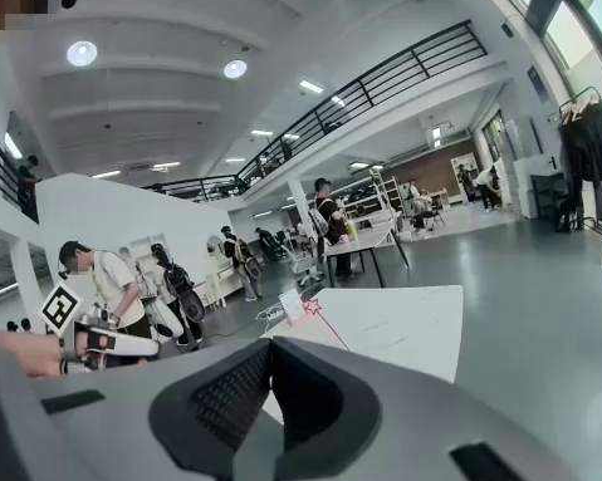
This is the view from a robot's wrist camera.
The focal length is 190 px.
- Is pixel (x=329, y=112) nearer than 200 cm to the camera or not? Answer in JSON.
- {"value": false}
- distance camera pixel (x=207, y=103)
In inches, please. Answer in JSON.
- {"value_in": 204}
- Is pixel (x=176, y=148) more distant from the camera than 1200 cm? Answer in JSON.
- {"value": false}
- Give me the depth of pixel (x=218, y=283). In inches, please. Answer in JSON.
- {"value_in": 149}
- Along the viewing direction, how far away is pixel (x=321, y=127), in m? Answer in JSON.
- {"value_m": 4.42}
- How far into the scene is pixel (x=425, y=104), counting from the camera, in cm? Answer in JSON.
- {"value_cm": 277}
